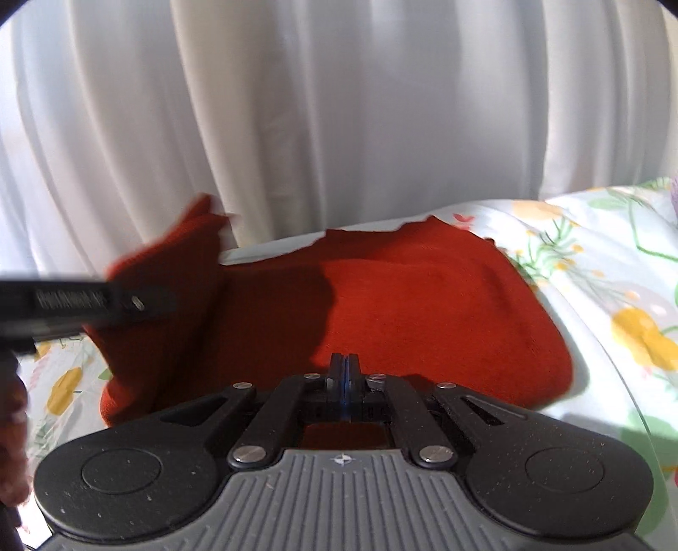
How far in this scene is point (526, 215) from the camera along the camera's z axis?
0.328 meters

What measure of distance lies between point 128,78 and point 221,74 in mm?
167

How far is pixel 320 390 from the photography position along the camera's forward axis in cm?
9.7

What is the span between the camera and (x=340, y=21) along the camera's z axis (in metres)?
0.295

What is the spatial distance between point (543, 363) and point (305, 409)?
15.6 centimetres

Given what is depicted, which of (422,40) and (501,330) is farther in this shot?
(422,40)

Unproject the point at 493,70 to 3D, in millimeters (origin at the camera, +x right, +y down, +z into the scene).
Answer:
(209, -295, 320)

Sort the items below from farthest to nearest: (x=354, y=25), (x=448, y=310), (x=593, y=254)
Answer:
(x=354, y=25), (x=593, y=254), (x=448, y=310)

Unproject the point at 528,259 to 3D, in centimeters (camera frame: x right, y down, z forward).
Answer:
(18.7, -2.6, 27.6)

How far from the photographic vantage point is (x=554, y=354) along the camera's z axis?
165 millimetres

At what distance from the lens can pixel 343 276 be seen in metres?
0.277

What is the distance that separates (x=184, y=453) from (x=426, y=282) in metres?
0.221

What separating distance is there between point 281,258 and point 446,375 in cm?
24.8

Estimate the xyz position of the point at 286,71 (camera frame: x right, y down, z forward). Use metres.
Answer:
(-0.073, -0.283, 0.344)

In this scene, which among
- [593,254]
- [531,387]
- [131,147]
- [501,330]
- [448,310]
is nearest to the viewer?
[531,387]

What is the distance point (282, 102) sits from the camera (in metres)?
0.372

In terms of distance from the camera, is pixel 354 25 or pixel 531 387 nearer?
pixel 531 387

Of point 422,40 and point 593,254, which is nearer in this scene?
point 593,254

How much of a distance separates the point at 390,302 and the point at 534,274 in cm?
14.3

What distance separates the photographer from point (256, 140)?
399 mm

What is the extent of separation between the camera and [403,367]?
0.635ft

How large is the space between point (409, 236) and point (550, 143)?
0.302m

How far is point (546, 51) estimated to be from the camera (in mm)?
280
